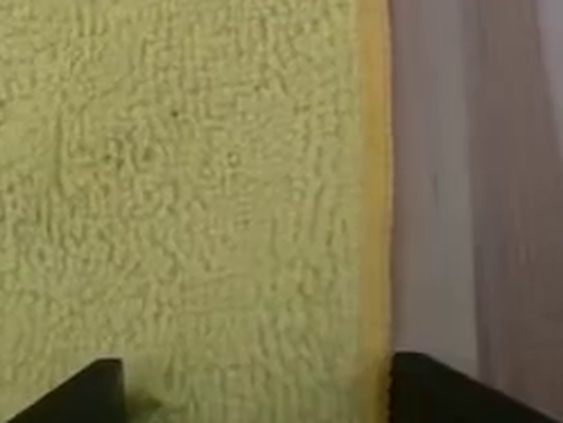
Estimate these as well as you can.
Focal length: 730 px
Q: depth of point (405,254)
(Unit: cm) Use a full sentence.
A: In camera coordinates, point (405,254) has a depth of 11.1 centimetres.
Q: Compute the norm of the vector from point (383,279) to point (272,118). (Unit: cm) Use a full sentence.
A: The distance separating point (383,279) and point (272,118) is roughly 3.0 centimetres.
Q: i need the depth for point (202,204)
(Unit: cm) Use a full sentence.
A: The distance from the camera to point (202,204) comes out to 11.3 centimetres.
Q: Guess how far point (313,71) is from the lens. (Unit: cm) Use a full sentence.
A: Measured from the camera, point (313,71) is 11.6 centimetres away.
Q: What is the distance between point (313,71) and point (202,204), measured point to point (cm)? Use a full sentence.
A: A straight line from point (313,71) to point (202,204) would be 2.7 centimetres long.
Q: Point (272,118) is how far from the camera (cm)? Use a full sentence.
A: Along the camera's viewing axis, point (272,118) is 11.5 centimetres out.
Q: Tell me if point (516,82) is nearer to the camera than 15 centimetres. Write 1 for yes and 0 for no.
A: 1
